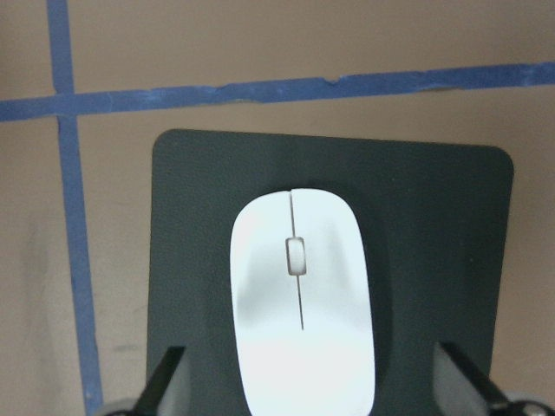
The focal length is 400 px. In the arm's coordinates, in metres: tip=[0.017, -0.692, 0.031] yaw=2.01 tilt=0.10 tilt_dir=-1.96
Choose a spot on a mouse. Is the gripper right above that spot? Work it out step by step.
Mouse: at (299, 273)
Where the gripper would land: (309, 341)
Offset right in the picture: about -0.004 m
Offset up in the picture: about 0.029 m
Picture right, in the arm's axes = (cos(yaw), sin(yaw)) = (cos(2.01), sin(2.01)) = (-0.425, 0.905)
Picture up, in the arm's axes = (-sin(yaw), cos(yaw)) = (-0.905, -0.425)
Move = offset right * picture right + offset up * picture up = -0.004 * (-0.425, 0.905) + 0.029 * (-0.905, -0.425) = (-0.025, -0.016) m
New position = tip + move = (0.017, -0.692) + (-0.025, -0.016) = (-0.008, -0.708) m
Distance to move = sqrt((-0.025)^2 + (-0.016)^2) = 0.030 m
Lined up (within 0.02 m)? 0.030 >= 0.02, so no
